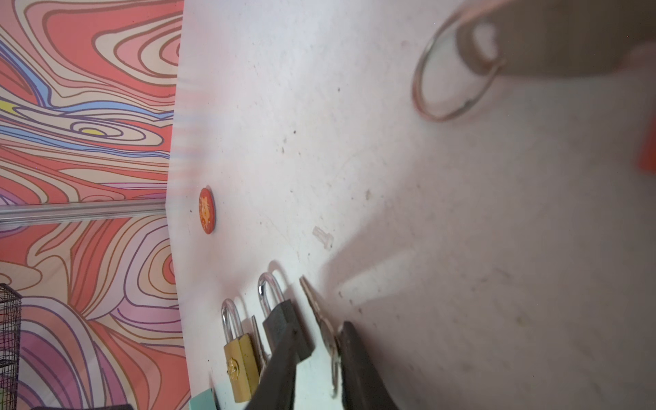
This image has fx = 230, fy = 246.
Suppose a laser rangefinder on the camera measures both. Which reflection returns later, the red badge @ (x=206, y=201) or the padlock @ (x=240, y=356)?

the red badge

For the red badge @ (x=206, y=201) and the padlock @ (x=240, y=356) to be equally far from the camera by moving only the padlock @ (x=240, y=356), should the padlock @ (x=240, y=356) go toward the camera or away from the camera?

away from the camera

Measuring the gap starting at the padlock @ (x=240, y=356) and ending at the gripper, which direction would the ruler point, from the camera's view, left or right?

right

